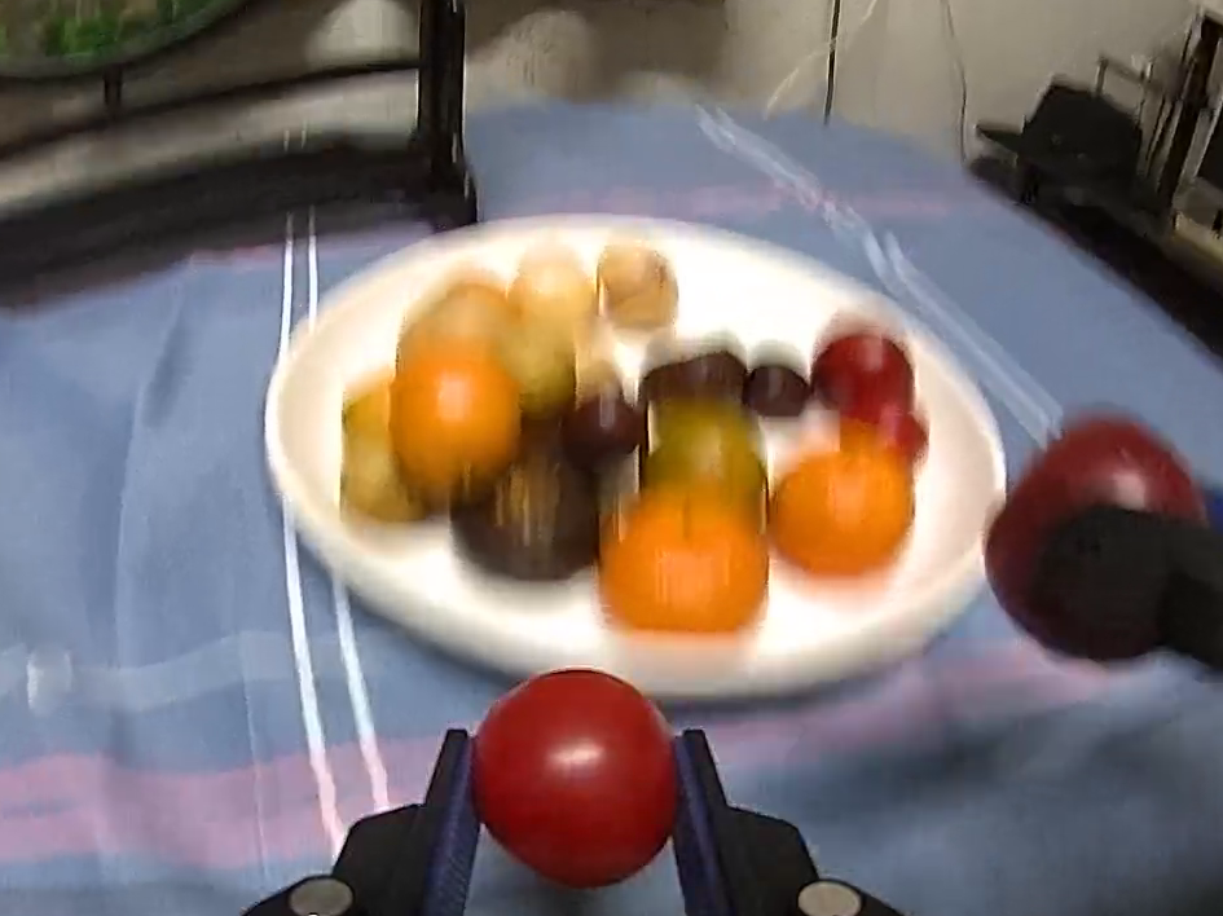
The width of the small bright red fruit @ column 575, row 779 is 2.9 centimetres.
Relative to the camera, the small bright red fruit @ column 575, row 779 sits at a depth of 10.4 centimetres.
